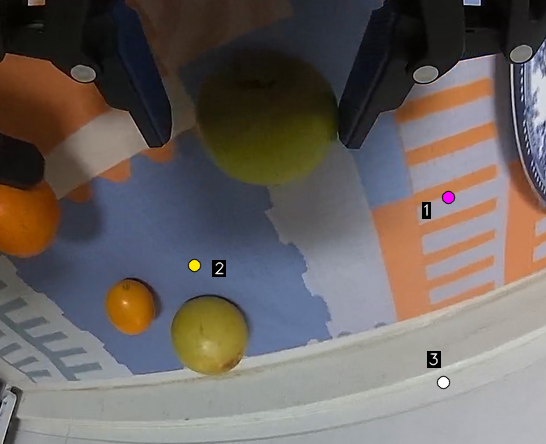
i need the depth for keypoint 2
~0.201 m

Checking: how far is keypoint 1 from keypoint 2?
~0.150 m

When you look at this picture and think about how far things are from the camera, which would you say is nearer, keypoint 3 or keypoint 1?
keypoint 1

